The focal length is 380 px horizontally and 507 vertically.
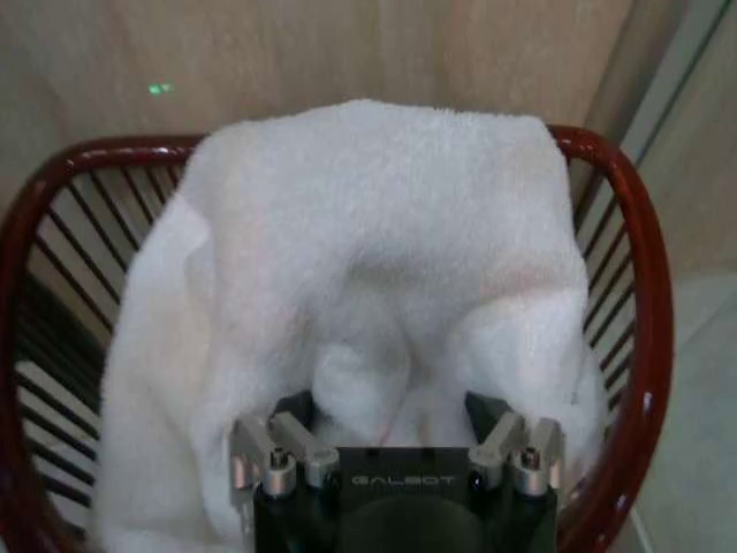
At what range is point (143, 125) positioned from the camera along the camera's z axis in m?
0.254

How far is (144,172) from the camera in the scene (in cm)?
26.3

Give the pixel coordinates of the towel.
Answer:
(369, 265)

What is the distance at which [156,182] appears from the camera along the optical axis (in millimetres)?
267
